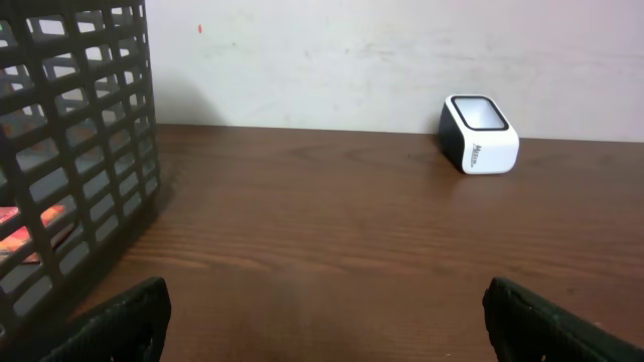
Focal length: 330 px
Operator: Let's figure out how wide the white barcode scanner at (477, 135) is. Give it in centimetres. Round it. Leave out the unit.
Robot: 11
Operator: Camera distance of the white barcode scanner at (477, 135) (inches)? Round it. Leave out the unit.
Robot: 18
